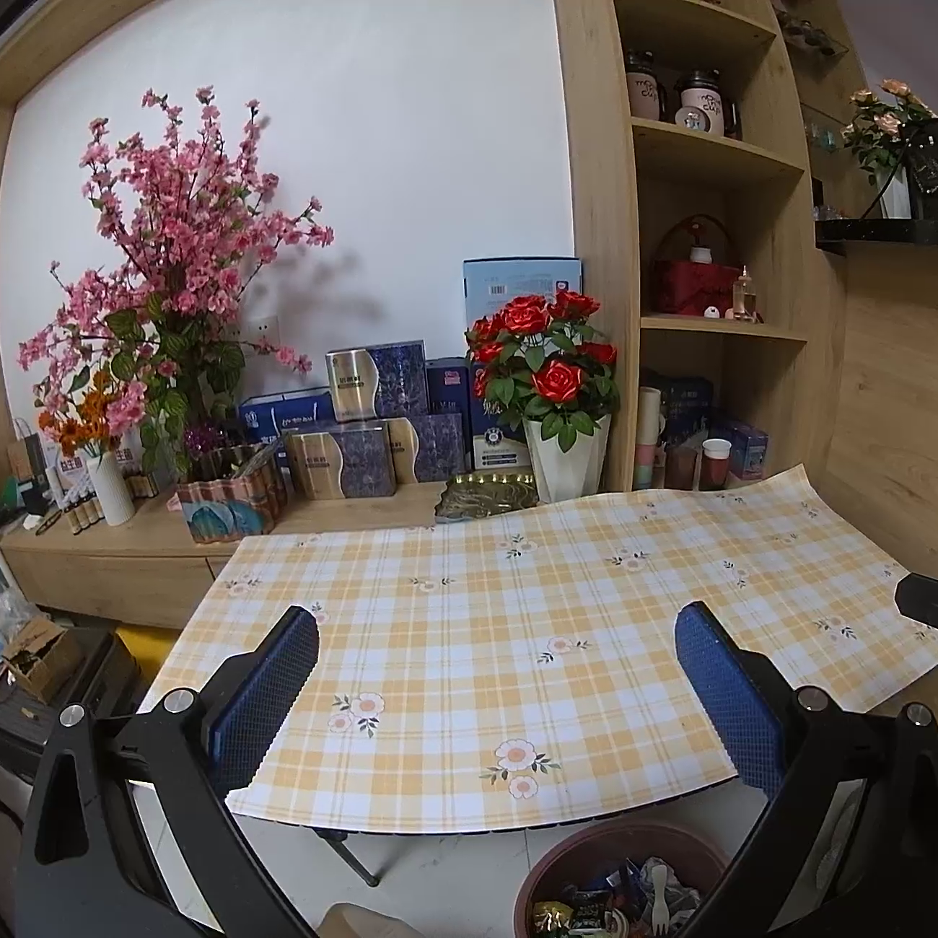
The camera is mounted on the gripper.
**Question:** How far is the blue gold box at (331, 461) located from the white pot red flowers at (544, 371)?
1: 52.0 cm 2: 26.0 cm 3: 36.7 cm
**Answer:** 1

